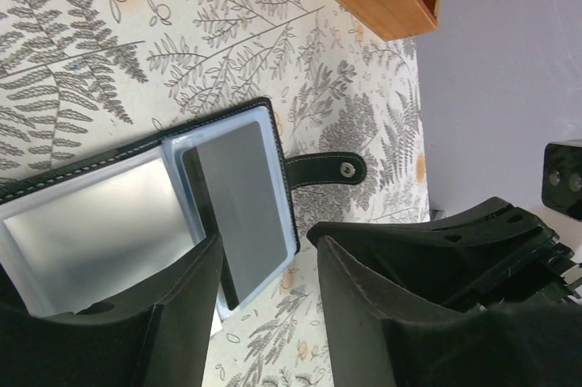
how far to the card holder located at (48, 242) from the fingertips
Tell me briefly.
=> Approximately 8.2 cm.
